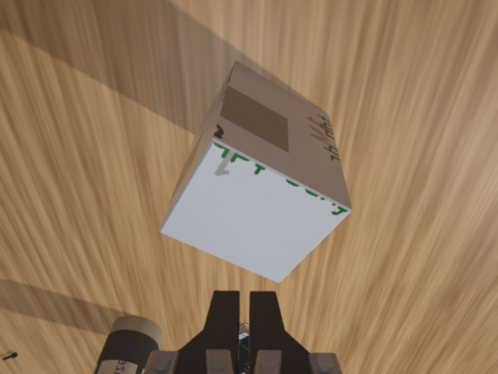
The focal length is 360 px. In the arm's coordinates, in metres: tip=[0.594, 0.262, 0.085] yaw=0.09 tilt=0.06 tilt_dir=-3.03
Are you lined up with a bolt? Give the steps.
Bolt: pixel (12, 355)
Spot straight below the gripper: (251, 228)
Gap right in the picture ~ -0.266 m
Gap up in the picture ~ -0.291 m
Picture right, in the arm's axes = (cos(yaw), sin(yaw)) = (cos(0.09), sin(0.09)) = (0.996, 0.090)
Picture up, in the arm's axes = (-sin(yaw), cos(yaw)) = (-0.090, 0.996)
Move = gap right * picture right + gap up * picture up = -0.266 * (0.996, 0.090) + (-0.291) * (-0.090, 0.996) = (-0.239, -0.314) m
Goal = tip + move = (0.594, 0.262) + (-0.239, -0.314) = (0.355, -0.052) m
Length of the move = sqrt((-0.239)**2 + (-0.314)**2) = 0.395 m
Lined up (within 0.02 m)? 0.395 >= 0.02, so no
